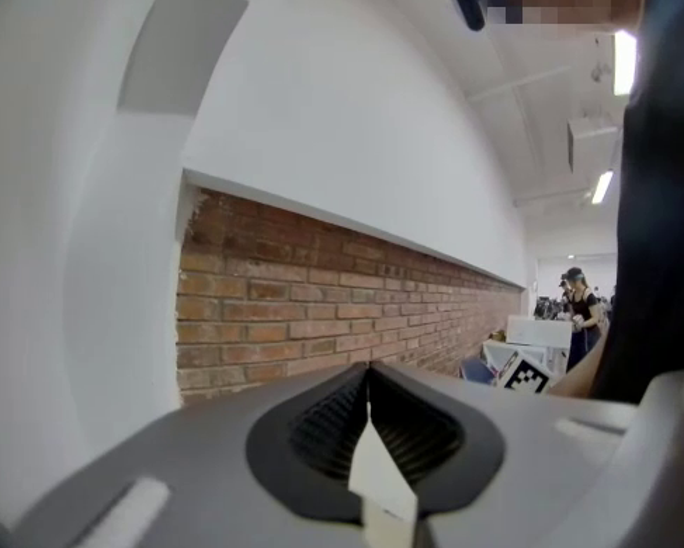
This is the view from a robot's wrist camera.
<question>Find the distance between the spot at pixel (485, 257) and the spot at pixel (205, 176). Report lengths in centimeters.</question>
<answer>approximately 160.4 centimeters</answer>
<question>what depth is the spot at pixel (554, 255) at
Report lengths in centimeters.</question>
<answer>approximately 258.6 centimeters</answer>
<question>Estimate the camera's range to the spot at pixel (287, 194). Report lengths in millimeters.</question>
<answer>approximately 455 millimeters</answer>
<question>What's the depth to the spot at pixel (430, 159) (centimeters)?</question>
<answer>approximately 85.9 centimeters</answer>
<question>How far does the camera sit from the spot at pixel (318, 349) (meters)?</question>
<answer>approximately 0.671 meters</answer>
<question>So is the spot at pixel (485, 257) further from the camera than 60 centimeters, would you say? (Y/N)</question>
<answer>Y</answer>
